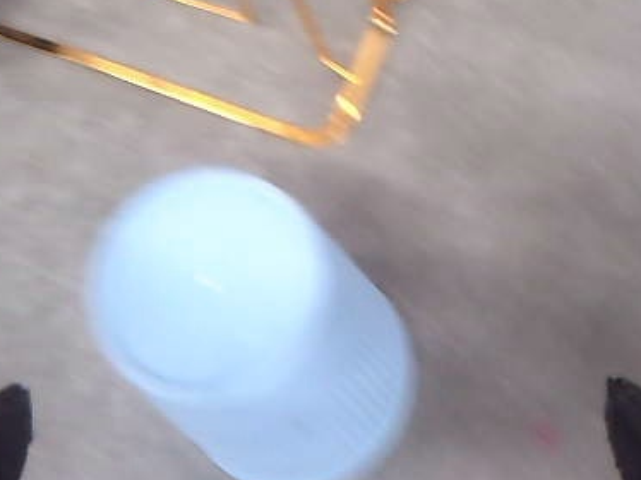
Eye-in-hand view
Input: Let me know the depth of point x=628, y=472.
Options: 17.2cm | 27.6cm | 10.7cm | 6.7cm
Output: 10.7cm
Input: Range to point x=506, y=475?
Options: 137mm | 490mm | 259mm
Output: 259mm
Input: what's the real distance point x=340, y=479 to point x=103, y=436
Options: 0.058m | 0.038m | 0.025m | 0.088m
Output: 0.088m
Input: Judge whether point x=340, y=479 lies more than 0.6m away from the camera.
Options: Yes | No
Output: No
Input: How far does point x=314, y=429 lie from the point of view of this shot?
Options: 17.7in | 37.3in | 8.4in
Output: 8.4in
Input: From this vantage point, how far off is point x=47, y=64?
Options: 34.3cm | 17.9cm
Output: 34.3cm
